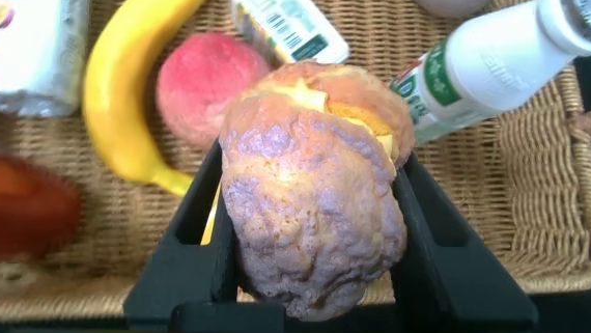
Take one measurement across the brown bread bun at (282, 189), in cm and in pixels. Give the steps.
Physical span ≈ 4.2 cm
Edges: (221, 185), (395, 197)
Span in pixels = sqrt((395 - 221)^2 + (197 - 185)^2) = 174 px
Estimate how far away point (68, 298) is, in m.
0.155
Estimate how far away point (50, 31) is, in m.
0.197
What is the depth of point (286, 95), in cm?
8.8
